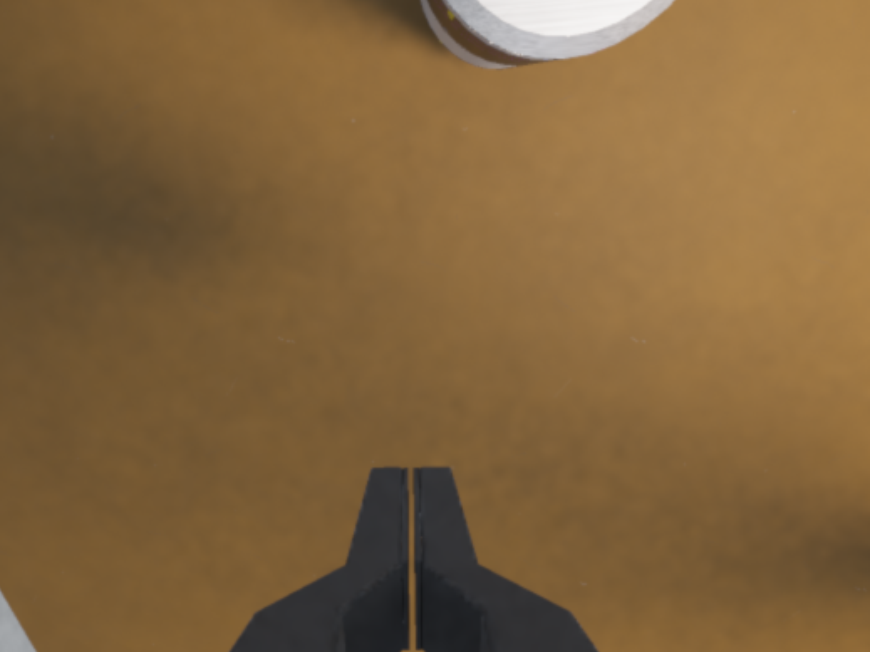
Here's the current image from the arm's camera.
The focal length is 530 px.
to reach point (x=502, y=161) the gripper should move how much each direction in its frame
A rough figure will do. Right: 41 millimetres; up: 57 millimetres; forward: 180 millimetres
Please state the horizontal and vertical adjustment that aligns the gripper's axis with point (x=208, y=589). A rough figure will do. Left: 147 millimetres; down: 233 millimetres
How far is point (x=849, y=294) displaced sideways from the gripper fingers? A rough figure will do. Right: 217 millimetres
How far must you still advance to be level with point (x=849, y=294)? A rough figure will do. ~181 millimetres
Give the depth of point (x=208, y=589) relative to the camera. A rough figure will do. ~394 millimetres
